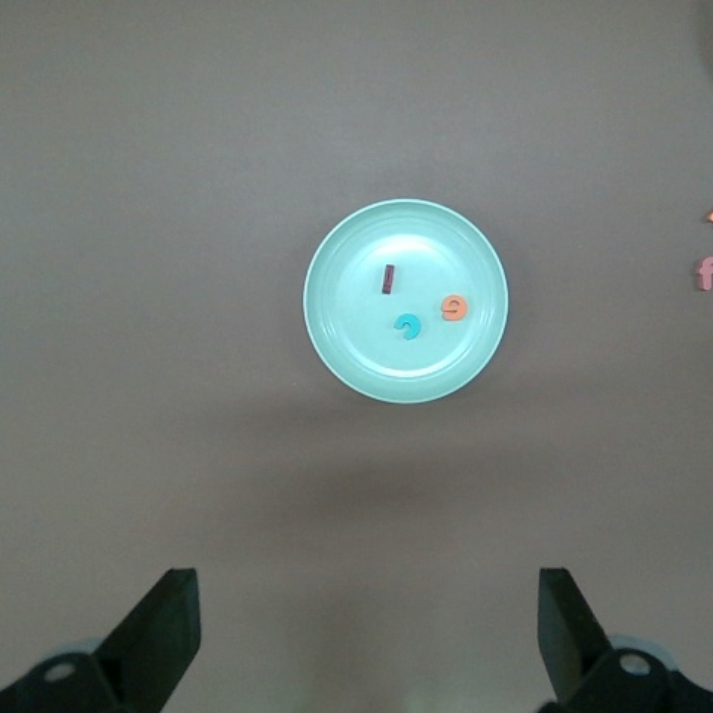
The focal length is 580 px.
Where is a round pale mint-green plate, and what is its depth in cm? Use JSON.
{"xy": [440, 256], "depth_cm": 56.9}
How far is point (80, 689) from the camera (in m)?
0.10
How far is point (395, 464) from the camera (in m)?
0.61
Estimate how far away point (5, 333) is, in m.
0.57
